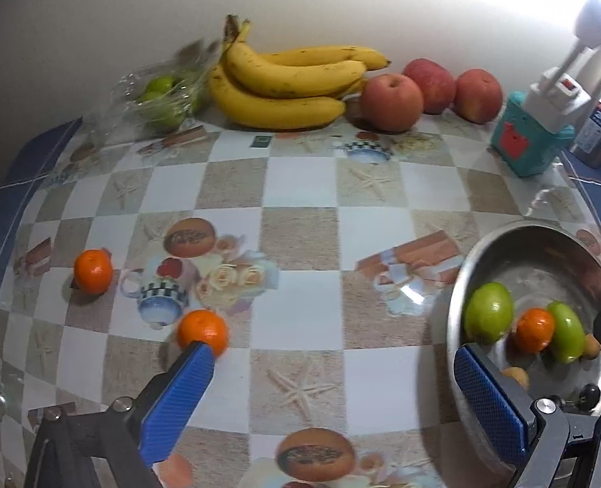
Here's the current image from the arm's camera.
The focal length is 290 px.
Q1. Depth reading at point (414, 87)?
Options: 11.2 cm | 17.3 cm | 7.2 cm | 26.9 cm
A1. 26.9 cm

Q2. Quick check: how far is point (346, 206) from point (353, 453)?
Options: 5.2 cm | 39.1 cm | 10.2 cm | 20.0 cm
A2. 20.0 cm

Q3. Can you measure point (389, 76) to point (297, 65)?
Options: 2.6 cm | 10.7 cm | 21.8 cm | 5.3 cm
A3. 10.7 cm

